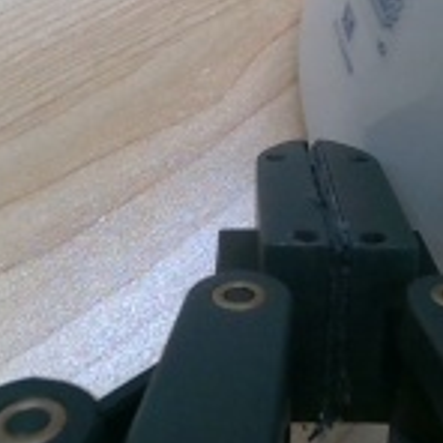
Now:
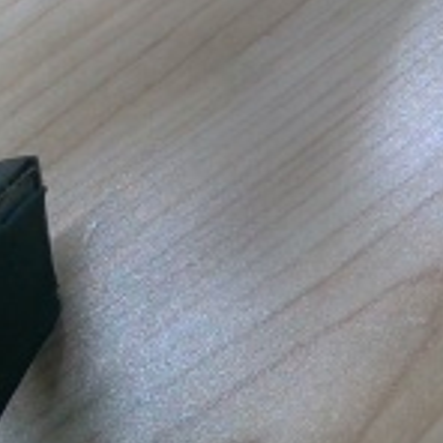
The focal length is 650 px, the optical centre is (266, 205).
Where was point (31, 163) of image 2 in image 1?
on the gripper
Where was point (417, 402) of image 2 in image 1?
out of view
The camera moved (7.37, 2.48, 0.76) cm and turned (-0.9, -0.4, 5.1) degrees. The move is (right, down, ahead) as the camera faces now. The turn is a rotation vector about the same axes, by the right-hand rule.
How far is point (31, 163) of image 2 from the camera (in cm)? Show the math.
In image 1: it moves with the camera, so can't triangulate
Estimated depth ≈ 7.6 cm
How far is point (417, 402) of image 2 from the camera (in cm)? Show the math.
In image 1: out of view, so can't triangulate
Estimated depth ≈ 9.6 cm
